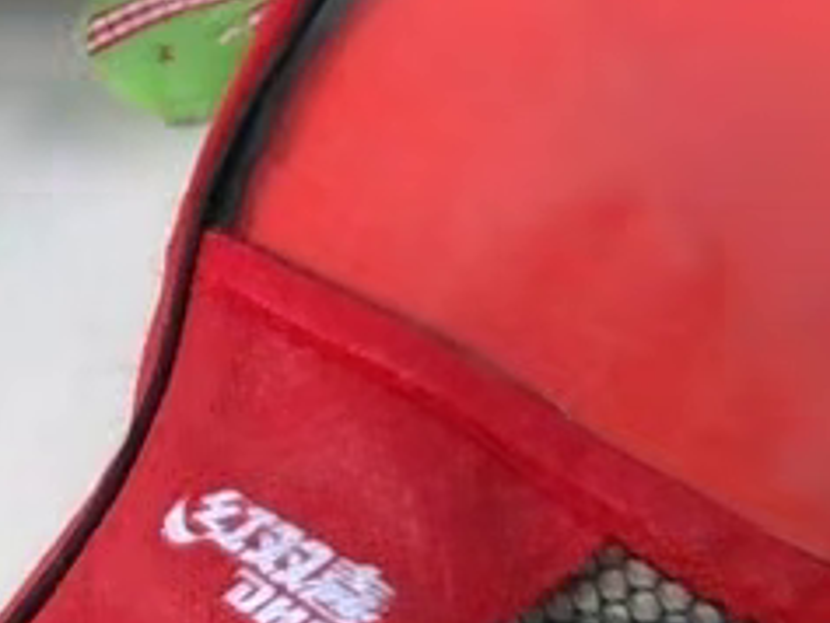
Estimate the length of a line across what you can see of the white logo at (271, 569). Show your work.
True size ≈ 1.5 cm
Opposite edges: (246, 616), (295, 527)
Apparent size = sqrt((295 - 246)^2 + (616 - 527)^2) = 102 px
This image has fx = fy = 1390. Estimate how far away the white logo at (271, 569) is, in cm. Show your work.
Distance = focal length * true size / apparent size = 1390 * 1.5 / 102 = 20.4 cm
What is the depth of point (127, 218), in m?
0.29
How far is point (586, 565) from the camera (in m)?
0.19
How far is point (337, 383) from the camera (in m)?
0.22
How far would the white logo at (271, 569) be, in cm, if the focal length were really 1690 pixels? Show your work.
Distance = focal length * true size / apparent size = 1690 * 1.5 / 102 = 24.9 cm
